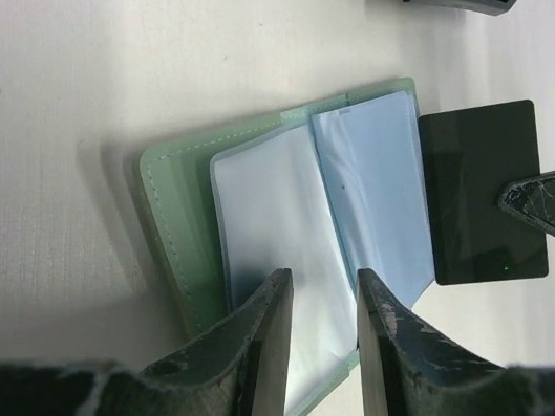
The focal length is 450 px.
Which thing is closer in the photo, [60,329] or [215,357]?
[215,357]

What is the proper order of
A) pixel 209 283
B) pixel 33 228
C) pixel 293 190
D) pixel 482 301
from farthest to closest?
pixel 482 301 → pixel 293 190 → pixel 209 283 → pixel 33 228

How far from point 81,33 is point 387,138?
125 millimetres

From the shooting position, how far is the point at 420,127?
21.5cm

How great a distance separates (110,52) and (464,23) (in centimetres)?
24.3

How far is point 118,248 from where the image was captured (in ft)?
0.395

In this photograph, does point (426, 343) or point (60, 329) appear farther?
point (60, 329)

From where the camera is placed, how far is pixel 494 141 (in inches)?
8.11

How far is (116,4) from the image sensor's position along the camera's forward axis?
126mm

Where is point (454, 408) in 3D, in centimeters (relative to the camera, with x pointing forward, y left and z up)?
(4.1, -1.7, -1.9)

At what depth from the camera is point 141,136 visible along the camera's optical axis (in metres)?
0.127

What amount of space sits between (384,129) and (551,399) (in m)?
0.176

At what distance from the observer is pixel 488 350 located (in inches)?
11.17

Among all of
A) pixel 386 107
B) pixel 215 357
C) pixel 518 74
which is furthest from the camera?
pixel 518 74

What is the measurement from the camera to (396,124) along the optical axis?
0.662 ft

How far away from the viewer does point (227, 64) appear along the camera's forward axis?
14.9 centimetres

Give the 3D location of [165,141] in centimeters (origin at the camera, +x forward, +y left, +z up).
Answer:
(13.2, 3.1, 1.8)

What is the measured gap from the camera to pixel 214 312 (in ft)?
0.449

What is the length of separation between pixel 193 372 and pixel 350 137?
129mm

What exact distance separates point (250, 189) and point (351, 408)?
102 millimetres

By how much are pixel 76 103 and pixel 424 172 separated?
15.7 cm

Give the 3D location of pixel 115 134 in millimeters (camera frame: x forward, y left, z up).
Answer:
(123, 41, 19)

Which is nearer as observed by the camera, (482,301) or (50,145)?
(50,145)
